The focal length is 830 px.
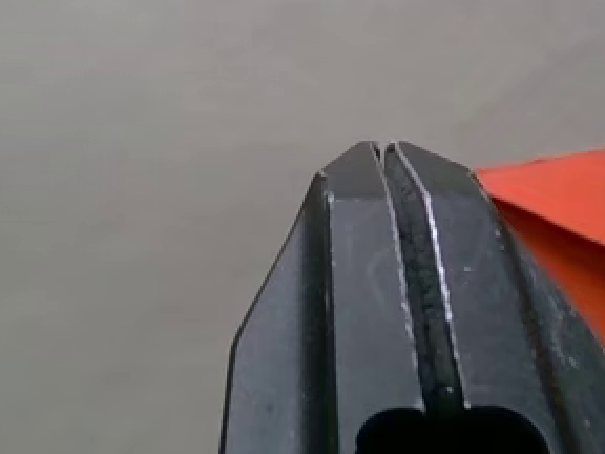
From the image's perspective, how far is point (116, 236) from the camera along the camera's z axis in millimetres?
104

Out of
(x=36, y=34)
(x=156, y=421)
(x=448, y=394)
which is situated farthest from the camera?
(x=36, y=34)

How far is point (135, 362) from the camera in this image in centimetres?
9.8

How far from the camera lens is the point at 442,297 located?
0.067m

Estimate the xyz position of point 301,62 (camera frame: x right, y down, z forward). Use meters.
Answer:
(0.000, -0.024, 0.117)

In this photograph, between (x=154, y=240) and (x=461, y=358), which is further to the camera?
(x=154, y=240)

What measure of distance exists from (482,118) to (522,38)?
0.017 m

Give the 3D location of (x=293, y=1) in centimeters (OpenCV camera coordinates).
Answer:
(-0.2, -3.4, 12.2)

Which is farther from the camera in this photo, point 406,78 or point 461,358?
point 406,78

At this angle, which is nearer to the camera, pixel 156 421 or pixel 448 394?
pixel 448 394

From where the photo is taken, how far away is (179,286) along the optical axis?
102 mm

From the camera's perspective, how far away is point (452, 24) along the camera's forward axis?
4.78 inches

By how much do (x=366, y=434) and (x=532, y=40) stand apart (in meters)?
0.080

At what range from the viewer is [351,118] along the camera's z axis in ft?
0.371

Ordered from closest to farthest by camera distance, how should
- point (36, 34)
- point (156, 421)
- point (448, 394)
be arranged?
1. point (448, 394)
2. point (156, 421)
3. point (36, 34)

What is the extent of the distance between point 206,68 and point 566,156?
2.01 inches

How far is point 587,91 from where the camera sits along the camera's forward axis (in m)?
0.117

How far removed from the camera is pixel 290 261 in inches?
2.95

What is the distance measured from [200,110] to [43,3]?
0.030 metres

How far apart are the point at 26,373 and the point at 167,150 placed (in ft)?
0.106

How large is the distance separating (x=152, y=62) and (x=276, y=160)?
2.4 cm

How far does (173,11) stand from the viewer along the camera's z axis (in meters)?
0.120

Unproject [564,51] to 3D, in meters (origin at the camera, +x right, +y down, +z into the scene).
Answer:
(0.039, -0.026, 0.120)
